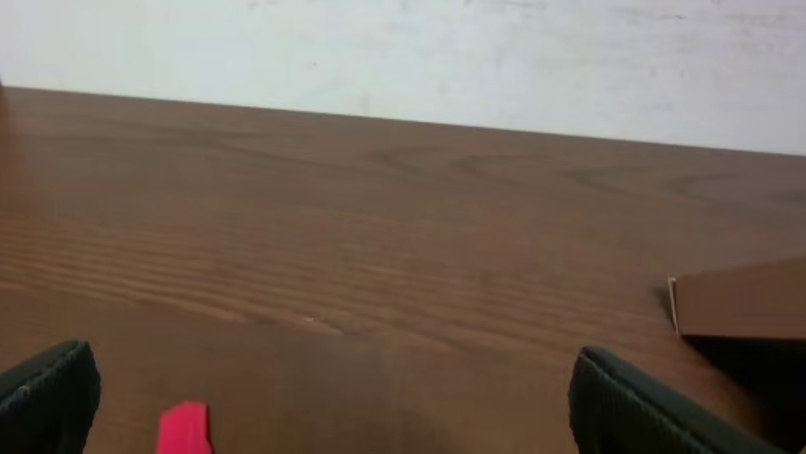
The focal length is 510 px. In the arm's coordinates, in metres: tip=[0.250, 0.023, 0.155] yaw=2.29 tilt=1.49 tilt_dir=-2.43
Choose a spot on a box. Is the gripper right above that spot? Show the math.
Box: at (748, 299)
Spot straight below the gripper: below the image
Gap right in the image ≈ 0.228 m
Gap up in the image ≈ 0.137 m
Image right, in the arm's axes = (cos(yaw), sin(yaw)) = (cos(2.29), sin(2.29)) = (-0.659, 0.752)
Image up, in the arm's axes = (-sin(yaw), cos(yaw)) = (-0.752, -0.659)
Move = gap right * image right + gap up * image up = 0.228 * (-0.659, 0.752) + 0.137 * (-0.752, -0.659) = (-0.253, 0.081) m
Goal = tip + move = (0.250, 0.023) + (-0.253, 0.081) = (-0.003, 0.104) m
Distance to move = sqrt((-0.253)^2 + 0.081^2) = 0.266 m
Lined up (within 0.02 m)? 0.266 >= 0.02, so no
